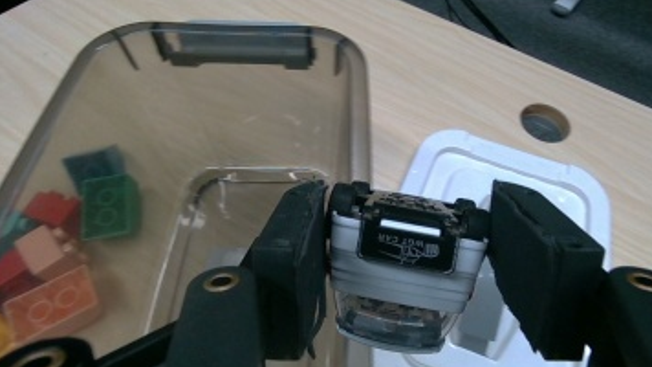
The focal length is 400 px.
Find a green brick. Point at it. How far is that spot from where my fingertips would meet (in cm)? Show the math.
Where the fingertips would meet: pixel (404, 208), depth ≈ 11.2 cm
Green brick: pixel (110, 191), depth ≈ 23.9 cm
Ahead = object depth − fingertip depth = 23.9 − 11.2 = 12.7 cm
Right of the fingertips ≈ -16.7 cm
Down from the fingertips ≈ -0.2 cm
Straight-line distance = √(ahead² + right² + down²) = √(12.7² + (-16.7)² + (-0.2)²) = 21.0 cm
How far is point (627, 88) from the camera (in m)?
1.353
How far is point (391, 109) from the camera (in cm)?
38.8
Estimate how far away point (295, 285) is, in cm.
7.1
